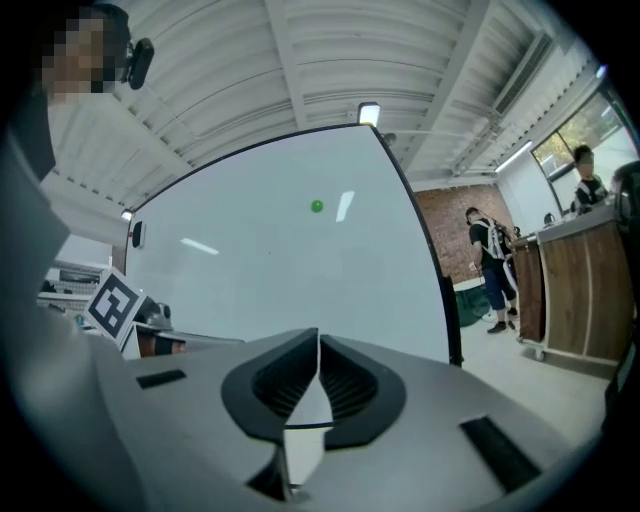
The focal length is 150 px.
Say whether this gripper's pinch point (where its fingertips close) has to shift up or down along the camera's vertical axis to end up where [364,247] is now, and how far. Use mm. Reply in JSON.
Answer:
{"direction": "up", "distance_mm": 68}

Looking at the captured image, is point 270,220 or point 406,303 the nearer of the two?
point 406,303

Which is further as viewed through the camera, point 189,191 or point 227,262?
point 189,191

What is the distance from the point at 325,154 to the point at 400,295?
0.459 meters

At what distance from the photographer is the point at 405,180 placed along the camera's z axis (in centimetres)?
39.3

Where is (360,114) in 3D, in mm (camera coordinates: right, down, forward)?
(366, -1239, 1040)

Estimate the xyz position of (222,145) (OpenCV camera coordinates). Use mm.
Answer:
(-1132, -1265, 1367)

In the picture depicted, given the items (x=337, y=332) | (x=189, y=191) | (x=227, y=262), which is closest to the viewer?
(x=337, y=332)

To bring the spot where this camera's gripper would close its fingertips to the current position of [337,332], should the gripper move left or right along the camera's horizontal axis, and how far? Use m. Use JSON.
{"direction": "right", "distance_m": 0.049}

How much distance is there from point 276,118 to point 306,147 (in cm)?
144.7

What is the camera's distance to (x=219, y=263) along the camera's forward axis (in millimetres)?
372

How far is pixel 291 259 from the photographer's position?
1.200 ft

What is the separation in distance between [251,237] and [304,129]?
1.565m

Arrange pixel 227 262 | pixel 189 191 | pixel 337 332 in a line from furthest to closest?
pixel 189 191 → pixel 227 262 → pixel 337 332

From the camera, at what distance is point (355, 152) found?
421 mm

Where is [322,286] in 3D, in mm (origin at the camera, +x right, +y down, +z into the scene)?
(7, 78, 350)

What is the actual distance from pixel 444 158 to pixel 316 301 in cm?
374.7

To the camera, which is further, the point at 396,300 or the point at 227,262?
the point at 227,262

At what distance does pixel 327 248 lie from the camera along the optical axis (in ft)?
1.204

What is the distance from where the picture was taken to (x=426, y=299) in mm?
331

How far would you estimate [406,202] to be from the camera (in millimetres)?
380

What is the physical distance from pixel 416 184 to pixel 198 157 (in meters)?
3.740

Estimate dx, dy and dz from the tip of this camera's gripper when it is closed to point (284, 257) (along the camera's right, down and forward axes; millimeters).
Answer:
(-79, -43, 261)

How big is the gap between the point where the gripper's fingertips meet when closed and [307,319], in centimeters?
25.2

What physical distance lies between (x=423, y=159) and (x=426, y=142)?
643 millimetres

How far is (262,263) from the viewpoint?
367 mm

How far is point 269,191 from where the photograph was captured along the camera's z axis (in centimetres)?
40.7
